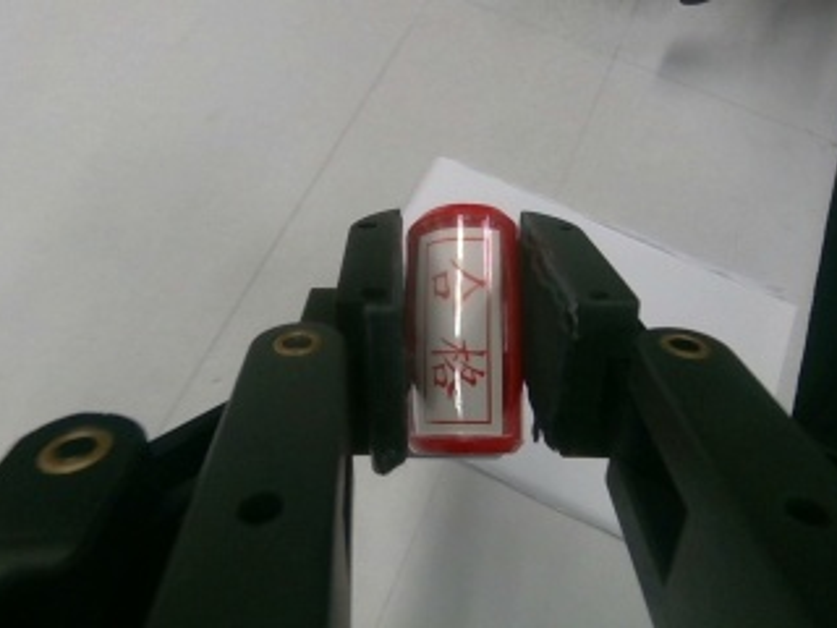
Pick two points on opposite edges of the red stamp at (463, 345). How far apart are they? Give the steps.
Physical span ≈ 4.6 cm
Opposite edges: (461, 205), (466, 453)
Apparent span = √((466 − 461)² + (453 − 205)²) = 248 px
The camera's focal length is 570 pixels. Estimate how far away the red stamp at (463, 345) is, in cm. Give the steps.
Depth = focal length × physical span ÷ apparent span = 570 × 4.6 ÷ 248 = 10.6 cm
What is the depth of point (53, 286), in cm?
20.7
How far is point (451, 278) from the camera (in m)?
0.104
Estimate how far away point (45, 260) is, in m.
0.210
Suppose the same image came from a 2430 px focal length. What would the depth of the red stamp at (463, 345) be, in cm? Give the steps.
Depth = focal length × physical span ÷ apparent span = 2430 × 4.6 ÷ 248 = 45.1 cm
